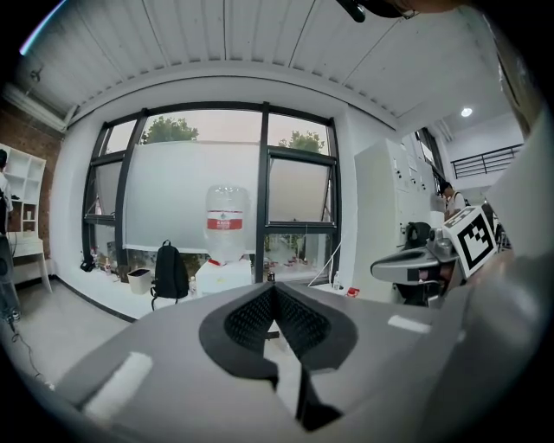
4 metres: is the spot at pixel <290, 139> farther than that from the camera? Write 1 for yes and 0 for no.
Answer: 0
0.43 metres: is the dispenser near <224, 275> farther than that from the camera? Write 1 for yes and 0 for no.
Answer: 1
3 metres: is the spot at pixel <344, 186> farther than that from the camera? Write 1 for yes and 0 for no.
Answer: 0
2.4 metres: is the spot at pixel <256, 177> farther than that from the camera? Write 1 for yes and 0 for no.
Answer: 0
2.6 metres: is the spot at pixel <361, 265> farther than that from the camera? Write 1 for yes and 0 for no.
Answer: 0
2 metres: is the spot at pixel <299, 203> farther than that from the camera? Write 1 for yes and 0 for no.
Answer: 0
